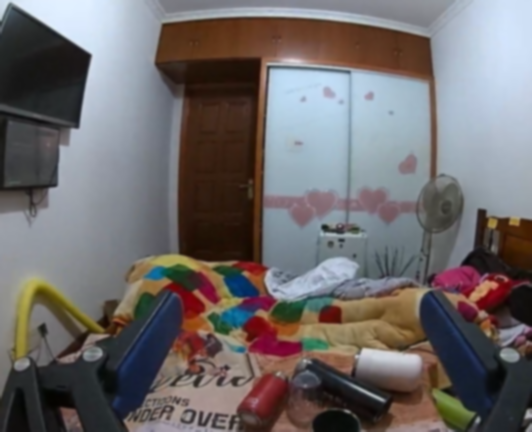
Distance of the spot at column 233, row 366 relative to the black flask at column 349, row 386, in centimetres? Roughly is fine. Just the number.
37
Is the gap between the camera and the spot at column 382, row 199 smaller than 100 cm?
nope
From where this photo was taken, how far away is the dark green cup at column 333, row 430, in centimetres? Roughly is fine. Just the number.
36
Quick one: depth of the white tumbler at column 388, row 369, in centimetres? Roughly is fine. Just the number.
48
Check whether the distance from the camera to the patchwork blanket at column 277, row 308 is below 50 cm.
nope
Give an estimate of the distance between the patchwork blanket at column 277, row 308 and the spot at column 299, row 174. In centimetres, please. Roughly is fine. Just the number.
150
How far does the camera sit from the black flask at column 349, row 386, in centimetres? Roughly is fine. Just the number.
45
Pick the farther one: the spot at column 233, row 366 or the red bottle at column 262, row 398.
spot at column 233, row 366
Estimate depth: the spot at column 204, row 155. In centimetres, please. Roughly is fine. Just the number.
301
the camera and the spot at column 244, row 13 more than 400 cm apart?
nope
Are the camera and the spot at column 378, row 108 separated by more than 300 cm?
nope
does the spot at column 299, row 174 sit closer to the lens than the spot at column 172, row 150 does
yep
